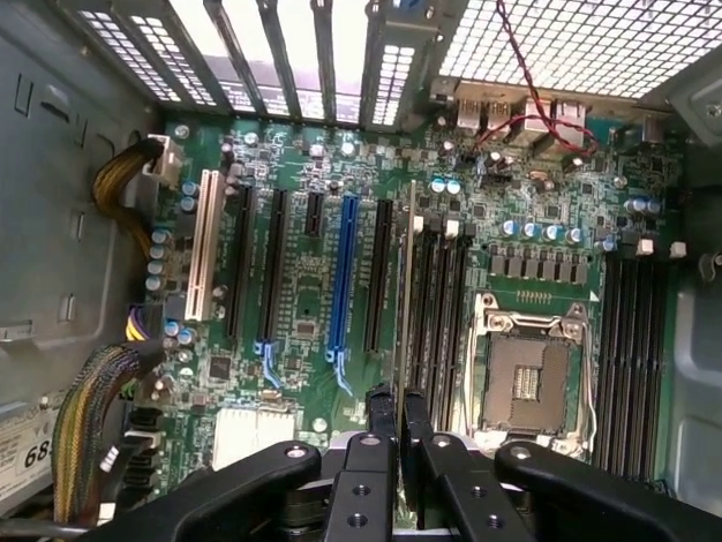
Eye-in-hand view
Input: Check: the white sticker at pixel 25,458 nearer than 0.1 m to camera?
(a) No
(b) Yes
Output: (a)
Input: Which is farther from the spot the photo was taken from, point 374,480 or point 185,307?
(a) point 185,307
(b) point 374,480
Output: (a)
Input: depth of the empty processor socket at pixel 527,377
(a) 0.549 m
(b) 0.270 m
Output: (b)
